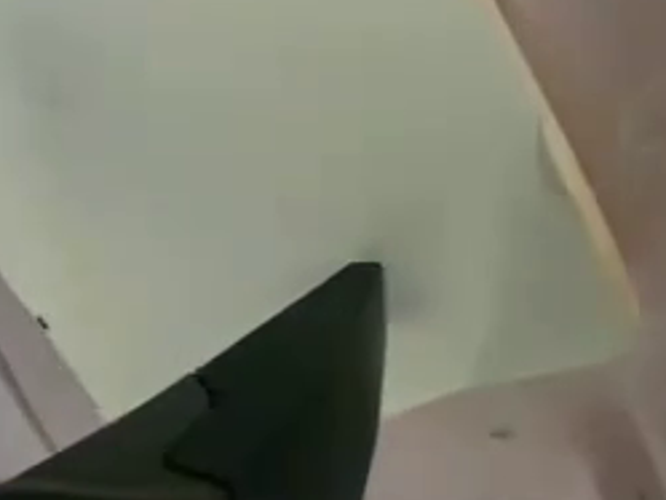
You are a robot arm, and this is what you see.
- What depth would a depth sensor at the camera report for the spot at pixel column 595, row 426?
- The spot at pixel column 595, row 426 sits about 10.6 centimetres away.
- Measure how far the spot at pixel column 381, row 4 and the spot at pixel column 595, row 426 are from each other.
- The distance is about 5.7 centimetres.
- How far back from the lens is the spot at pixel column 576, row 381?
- Depth: 10.4 centimetres.
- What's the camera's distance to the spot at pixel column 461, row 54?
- It's roughly 9.1 centimetres from the lens.
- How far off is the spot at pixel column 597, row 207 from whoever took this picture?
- The spot at pixel column 597, row 207 sits about 9.4 centimetres away.
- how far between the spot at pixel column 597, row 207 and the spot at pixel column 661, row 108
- Best guess: 1.3 centimetres.
